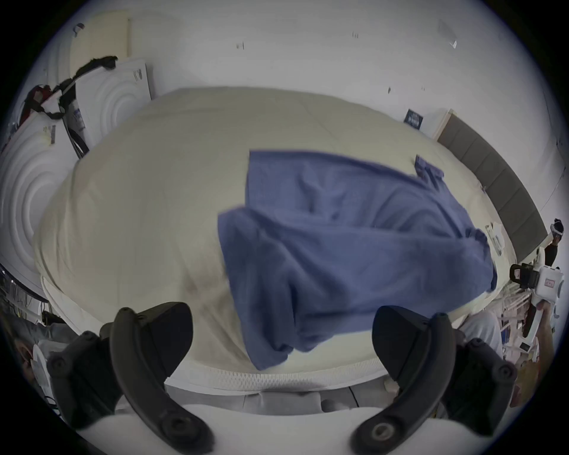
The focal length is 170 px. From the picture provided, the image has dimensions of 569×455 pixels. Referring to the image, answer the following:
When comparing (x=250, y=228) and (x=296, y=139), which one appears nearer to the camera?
(x=250, y=228)

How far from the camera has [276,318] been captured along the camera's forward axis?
150 millimetres

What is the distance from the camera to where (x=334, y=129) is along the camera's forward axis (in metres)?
0.418

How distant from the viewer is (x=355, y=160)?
0.316 meters

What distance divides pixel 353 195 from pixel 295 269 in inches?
6.73

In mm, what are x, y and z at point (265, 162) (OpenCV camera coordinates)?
(-34, -118, 284)

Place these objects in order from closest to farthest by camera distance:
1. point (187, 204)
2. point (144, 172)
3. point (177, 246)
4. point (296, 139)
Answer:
1. point (177, 246)
2. point (187, 204)
3. point (144, 172)
4. point (296, 139)

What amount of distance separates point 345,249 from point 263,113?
45.0cm

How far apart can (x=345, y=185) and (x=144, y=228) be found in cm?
32.9

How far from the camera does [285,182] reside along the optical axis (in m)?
0.260

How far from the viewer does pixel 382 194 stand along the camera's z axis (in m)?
0.277

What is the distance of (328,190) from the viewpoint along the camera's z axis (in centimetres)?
26.0

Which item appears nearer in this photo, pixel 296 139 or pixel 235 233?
pixel 235 233

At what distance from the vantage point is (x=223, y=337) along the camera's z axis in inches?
5.66

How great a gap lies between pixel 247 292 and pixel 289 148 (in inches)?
11.15

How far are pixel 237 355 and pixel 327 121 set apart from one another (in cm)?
58.8

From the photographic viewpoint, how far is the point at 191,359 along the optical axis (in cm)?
12.2

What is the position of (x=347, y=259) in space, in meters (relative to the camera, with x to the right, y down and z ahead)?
(0.077, 0.038, 0.194)

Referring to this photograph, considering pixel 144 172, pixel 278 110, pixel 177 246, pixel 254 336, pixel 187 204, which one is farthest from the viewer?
pixel 278 110

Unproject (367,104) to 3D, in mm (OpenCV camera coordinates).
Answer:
(550, -835, 838)

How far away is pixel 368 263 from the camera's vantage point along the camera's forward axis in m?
0.197

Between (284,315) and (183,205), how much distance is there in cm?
20.0
